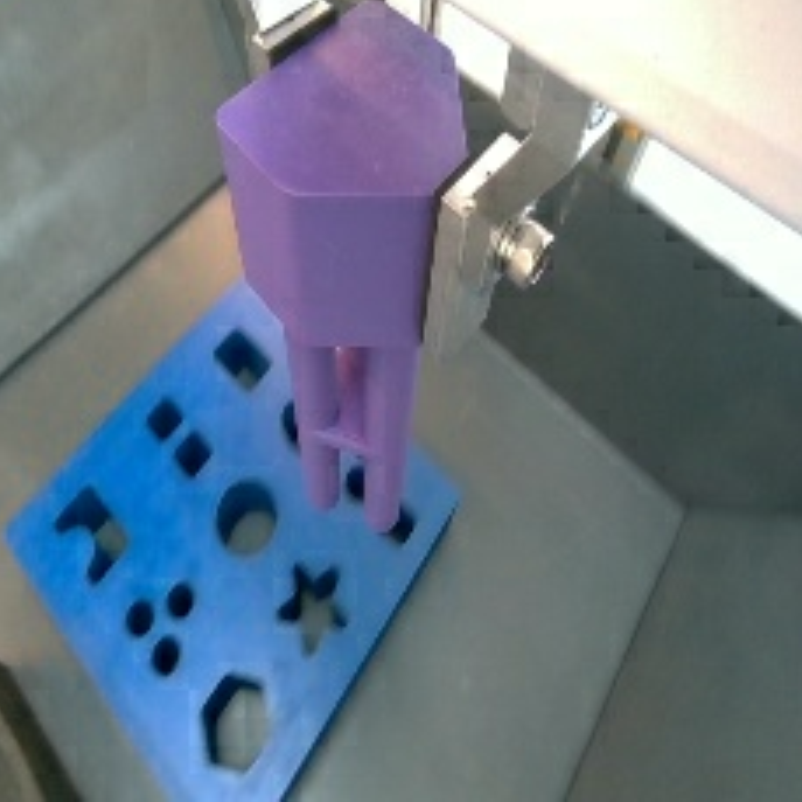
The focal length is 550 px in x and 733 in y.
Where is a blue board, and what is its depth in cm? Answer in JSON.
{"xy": [225, 621], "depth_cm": 35.1}
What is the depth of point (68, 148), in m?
0.498
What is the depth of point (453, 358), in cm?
49.3
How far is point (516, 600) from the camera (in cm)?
40.7
